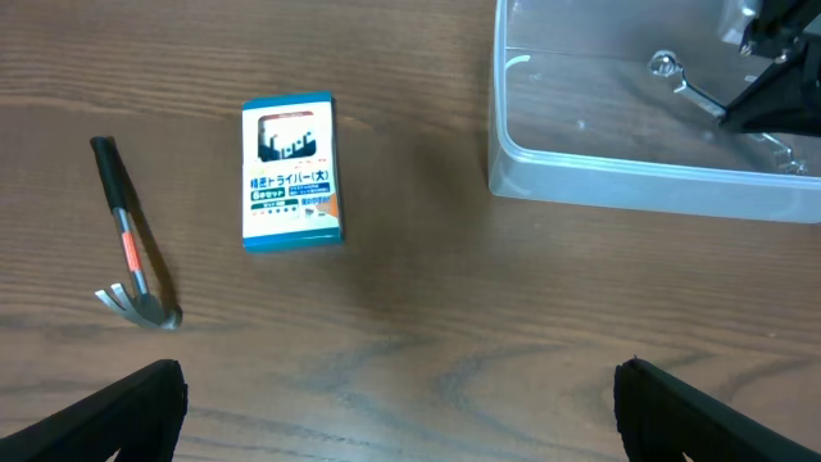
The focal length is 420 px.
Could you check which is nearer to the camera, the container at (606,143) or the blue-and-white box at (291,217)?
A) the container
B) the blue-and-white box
B) the blue-and-white box
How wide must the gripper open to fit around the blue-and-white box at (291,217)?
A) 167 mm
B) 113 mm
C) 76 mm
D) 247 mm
C) 76 mm
